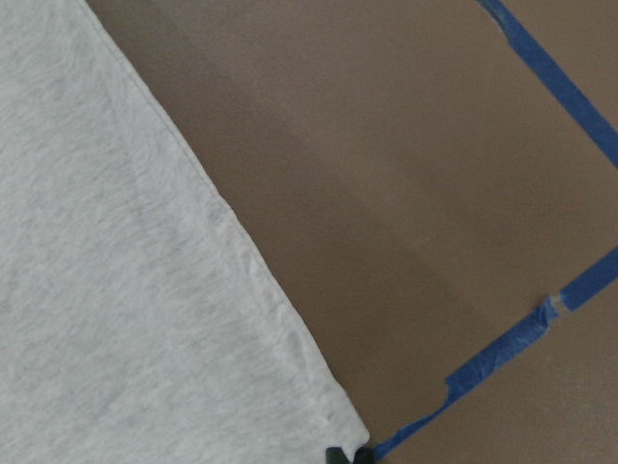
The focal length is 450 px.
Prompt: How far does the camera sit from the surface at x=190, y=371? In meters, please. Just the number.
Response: 0.202

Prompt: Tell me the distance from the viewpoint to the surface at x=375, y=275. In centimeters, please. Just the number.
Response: 20.1

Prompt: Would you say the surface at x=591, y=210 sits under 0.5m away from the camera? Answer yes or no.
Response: yes

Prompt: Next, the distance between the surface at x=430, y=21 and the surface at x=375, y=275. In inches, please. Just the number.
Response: 4.7

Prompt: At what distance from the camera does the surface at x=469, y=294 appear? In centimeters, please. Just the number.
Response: 19.6

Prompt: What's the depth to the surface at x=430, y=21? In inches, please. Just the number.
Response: 8.2

